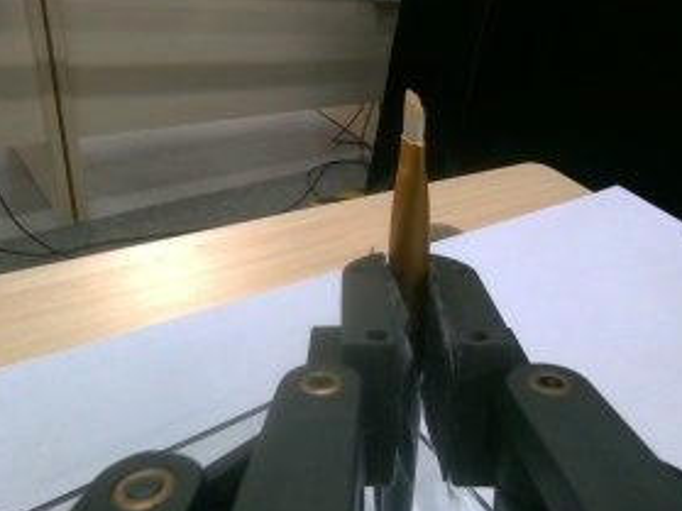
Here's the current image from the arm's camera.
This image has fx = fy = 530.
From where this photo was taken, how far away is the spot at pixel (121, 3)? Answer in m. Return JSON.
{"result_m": 1.228}

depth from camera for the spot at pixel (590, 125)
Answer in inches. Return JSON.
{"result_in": 48.5}

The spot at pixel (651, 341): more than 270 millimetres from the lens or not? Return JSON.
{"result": true}

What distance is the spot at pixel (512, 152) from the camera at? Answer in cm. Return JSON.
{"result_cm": 142.6}

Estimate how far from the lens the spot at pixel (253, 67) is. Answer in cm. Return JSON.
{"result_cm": 154.2}

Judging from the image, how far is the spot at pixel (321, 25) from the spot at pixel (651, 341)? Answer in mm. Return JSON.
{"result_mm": 1482}

